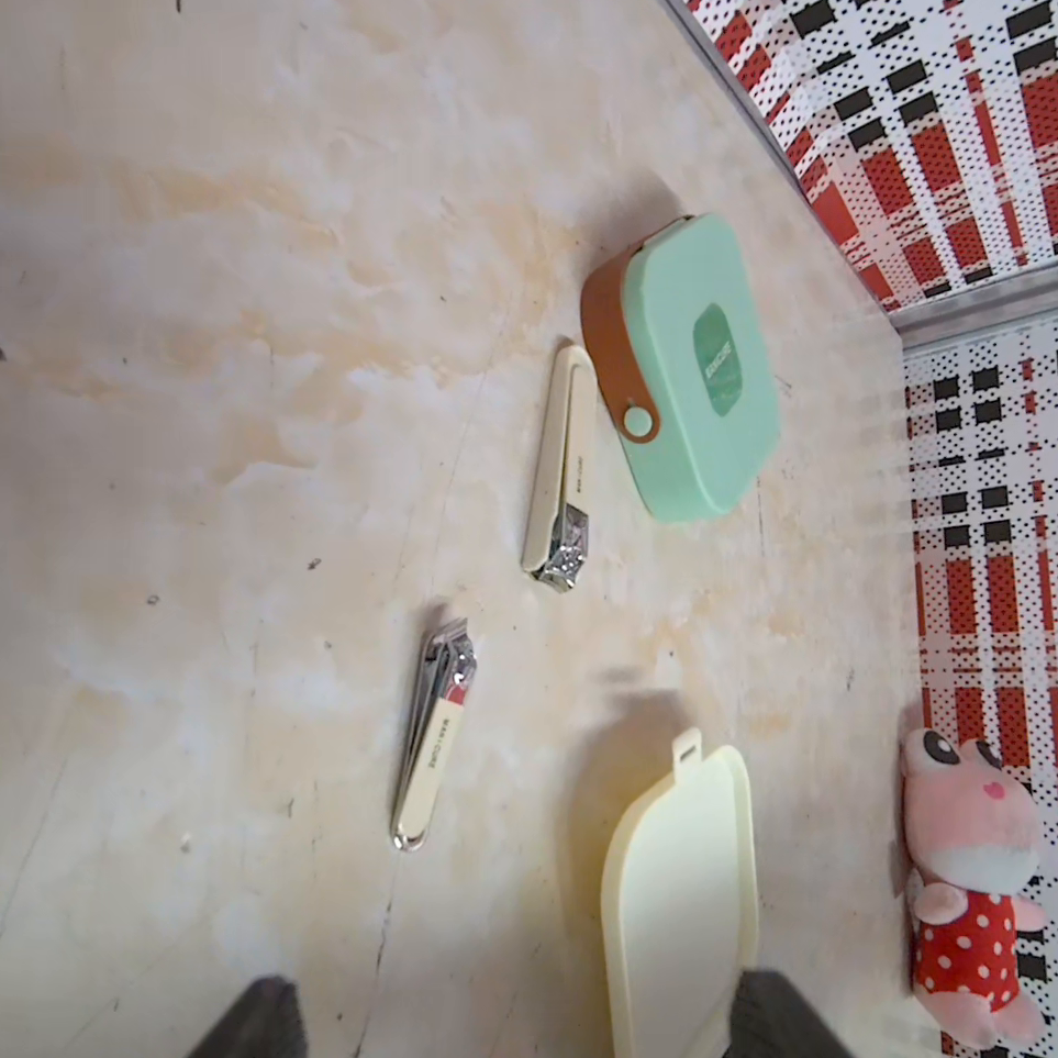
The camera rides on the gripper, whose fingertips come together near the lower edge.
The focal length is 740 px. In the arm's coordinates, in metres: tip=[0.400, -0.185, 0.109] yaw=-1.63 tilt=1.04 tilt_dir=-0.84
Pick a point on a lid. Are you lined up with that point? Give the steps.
Lid: pixel (682, 882)
Spot straight below the gripper: (171, 913)
Error right in the image ~ 0.213 m
Error up in the image ~ -0.020 m (measured in the arm's xy plane; from this camera angle, the point appears above the landing spot)
Image right, in the arm's axes = (cos(yaw), sin(yaw)) = (cos(-1.63), sin(-1.63)) = (-0.059, -0.998)
Image up, in the arm's axes = (-sin(yaw), cos(yaw)) = (0.998, -0.059)
Move = error right * image right + error up * image up = 0.213 * (-0.059, -0.998) + (-0.020) * (0.998, -0.059) = (-0.033, -0.211) m
Target = tip + move = (0.400, -0.185) + (-0.033, -0.211) = (0.367, -0.396) m
Distance to move = sqrt((-0.033)**2 + (-0.211)**2) = 0.214 m
Lined up (within 0.02 m)? 0.214 >= 0.02, so no
